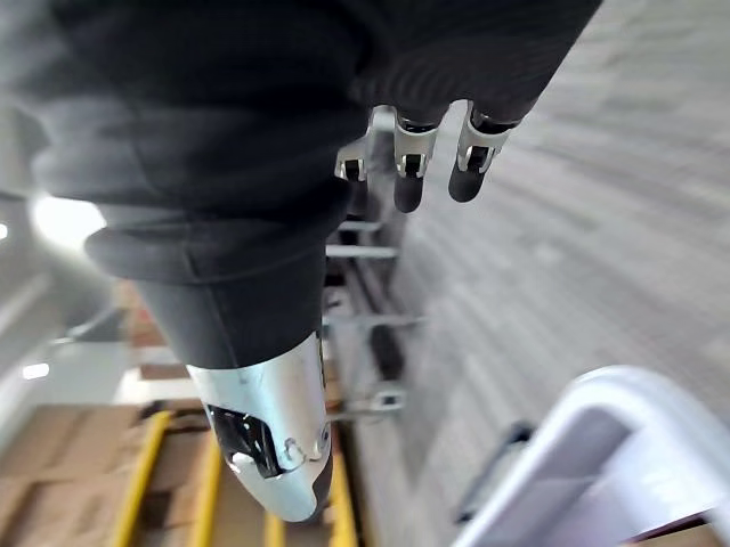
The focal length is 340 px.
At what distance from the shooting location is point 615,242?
75.8cm

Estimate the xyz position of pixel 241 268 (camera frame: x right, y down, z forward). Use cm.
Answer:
(-2.2, -0.3, 6.6)

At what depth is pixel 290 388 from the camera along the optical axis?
3.52 inches

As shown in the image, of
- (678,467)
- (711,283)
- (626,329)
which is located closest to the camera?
(678,467)

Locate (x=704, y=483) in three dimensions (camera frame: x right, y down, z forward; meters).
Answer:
(0.177, 0.101, 0.173)

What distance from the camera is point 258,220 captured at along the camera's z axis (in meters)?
0.063

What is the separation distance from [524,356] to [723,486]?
0.910 metres

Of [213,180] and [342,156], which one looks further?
[342,156]

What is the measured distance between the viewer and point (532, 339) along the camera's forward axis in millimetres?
990

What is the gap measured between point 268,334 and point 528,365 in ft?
3.540

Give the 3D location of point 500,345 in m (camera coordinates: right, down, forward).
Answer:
(0.468, 0.196, 1.127)

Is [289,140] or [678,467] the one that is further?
[678,467]

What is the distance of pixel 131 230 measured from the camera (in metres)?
0.062

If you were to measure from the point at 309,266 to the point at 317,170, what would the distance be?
22 millimetres

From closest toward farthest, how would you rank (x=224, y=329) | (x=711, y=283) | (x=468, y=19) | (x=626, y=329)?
(x=468, y=19) < (x=224, y=329) < (x=711, y=283) < (x=626, y=329)

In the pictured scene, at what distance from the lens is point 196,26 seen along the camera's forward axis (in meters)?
0.037

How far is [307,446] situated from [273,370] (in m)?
0.029

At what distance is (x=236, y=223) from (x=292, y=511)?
12.1 cm

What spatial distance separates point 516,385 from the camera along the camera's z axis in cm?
105.0

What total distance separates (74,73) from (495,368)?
124.9 cm

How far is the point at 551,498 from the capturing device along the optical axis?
301mm

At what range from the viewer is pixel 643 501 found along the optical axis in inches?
9.07

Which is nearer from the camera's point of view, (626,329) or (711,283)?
(711,283)
